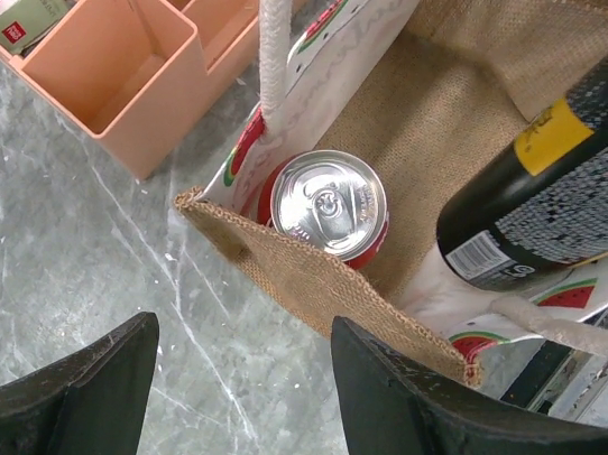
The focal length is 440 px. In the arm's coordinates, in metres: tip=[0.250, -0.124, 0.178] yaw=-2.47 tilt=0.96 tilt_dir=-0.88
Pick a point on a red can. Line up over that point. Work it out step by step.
Red can: at (322, 196)
Going straight down, the gripper lands at: (259, 318)
Gap right in the picture ≈ 0.031 m
Gap up in the picture ≈ 0.058 m
Picture right, in the arm's axes = (cos(yaw), sin(yaw)) = (cos(-2.47), sin(-2.47)) = (-0.783, -0.622)
Picture up, in the arm's axes = (-sin(yaw), cos(yaw)) = (0.622, -0.783)
Move = gap right × picture right + gap up × picture up = 0.031 × (-0.783, -0.622) + 0.058 × (0.622, -0.783) = (0.012, -0.065) m
Target = tip + move = (0.250, -0.124) + (0.012, -0.065) = (0.262, -0.189) m
Distance to move = √(0.012² + (-0.065)²) = 0.066 m
Lined up already (within 0.02 m)? 0.066 ≥ 0.02, so no
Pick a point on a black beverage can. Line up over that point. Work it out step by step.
Black beverage can: at (530, 219)
Going straight down, the gripper lands at: (259, 318)
Gap right in the picture ≈ 0.100 m
Gap up in the picture ≈ 0.038 m
Picture right, in the arm's axes = (cos(yaw), sin(yaw)) = (cos(-2.47), sin(-2.47)) = (-0.783, -0.622)
Picture up, in the arm's axes = (-sin(yaw), cos(yaw)) = (0.622, -0.783)
Move = gap right × picture right + gap up × picture up = 0.100 × (-0.783, -0.622) + 0.038 × (0.622, -0.783) = (-0.055, -0.092) m
Target = tip + move = (0.250, -0.124) + (-0.055, -0.092) = (0.195, -0.216) m
Distance to move = √((-0.055)² + (-0.092)²) = 0.107 m
Lined up already (within 0.02 m)? 0.107 ≥ 0.02, so no
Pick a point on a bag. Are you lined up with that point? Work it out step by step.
Bag: at (475, 100)
Going straight down, the gripper lands at: (259, 318)
Gap right in the picture ≈ 0.156 m
Gap up in the picture ≈ 0.158 m
Picture right, in the arm's axes = (cos(yaw), sin(yaw)) = (cos(-2.47), sin(-2.47)) = (-0.783, -0.622)
Picture up, in the arm's axes = (-sin(yaw), cos(yaw)) = (0.622, -0.783)
Move = gap right × picture right + gap up × picture up = 0.156 × (-0.783, -0.622) + 0.158 × (0.622, -0.783) = (-0.024, -0.221) m
Target = tip + move = (0.250, -0.124) + (-0.024, -0.221) = (0.226, -0.345) m
Distance to move = √((-0.024)² + (-0.221)²) = 0.222 m
Lined up (within 0.02 m)? 0.222 ≥ 0.02, so no
